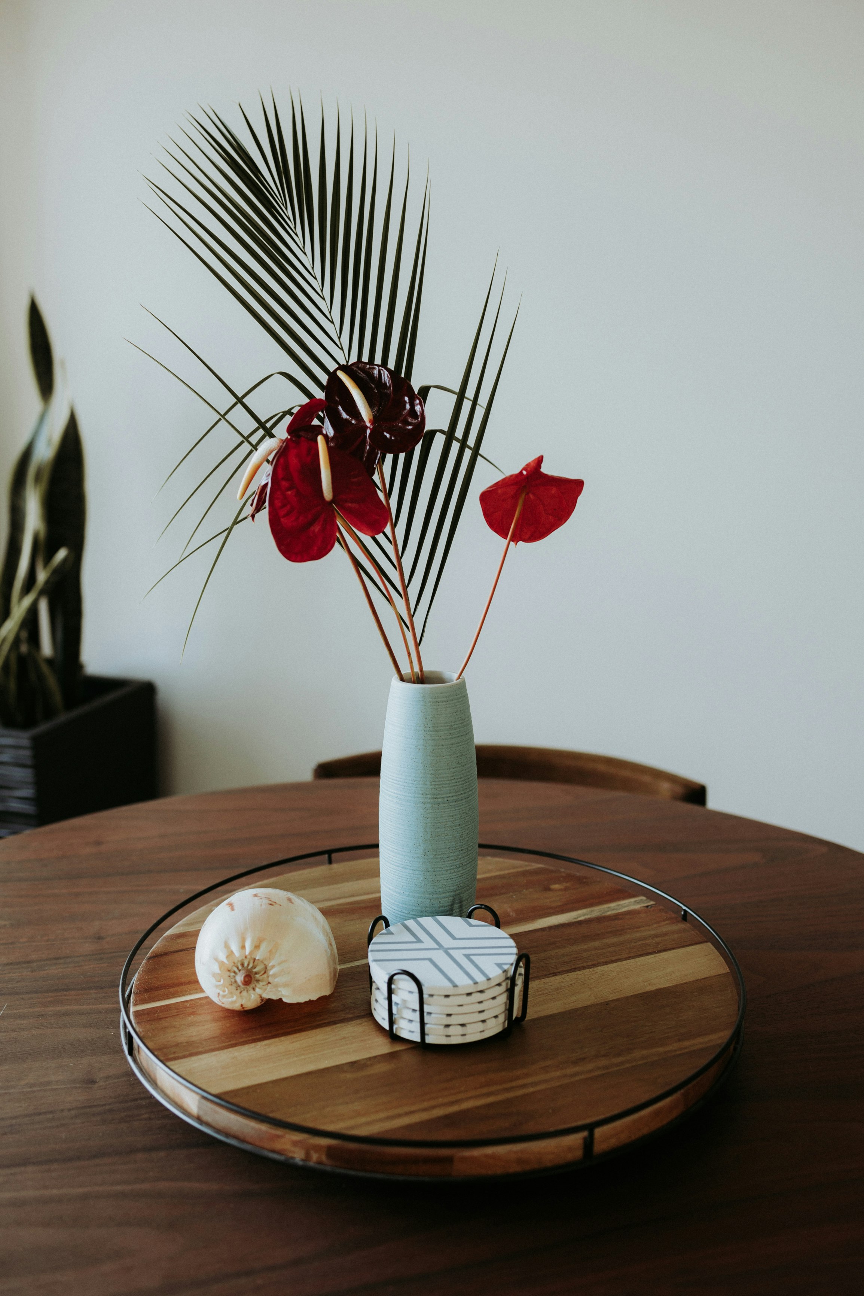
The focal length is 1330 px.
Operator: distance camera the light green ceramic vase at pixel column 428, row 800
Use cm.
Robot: About 95.7cm.
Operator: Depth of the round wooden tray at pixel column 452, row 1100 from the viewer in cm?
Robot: Around 81.5cm.
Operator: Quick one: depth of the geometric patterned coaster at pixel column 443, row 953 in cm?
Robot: Roughly 89.2cm.
